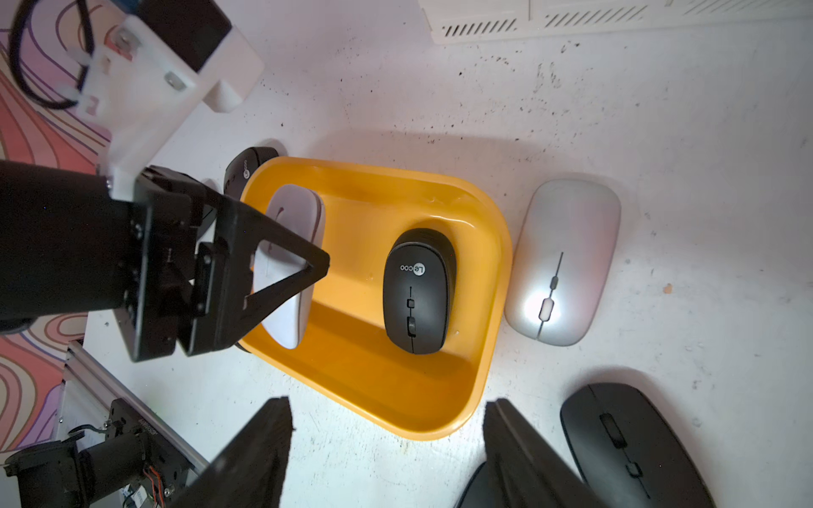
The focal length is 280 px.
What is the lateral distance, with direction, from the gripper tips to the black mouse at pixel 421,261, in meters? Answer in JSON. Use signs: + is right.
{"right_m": 0.021}
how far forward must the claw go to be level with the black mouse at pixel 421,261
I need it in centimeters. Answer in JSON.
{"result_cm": 13.8}
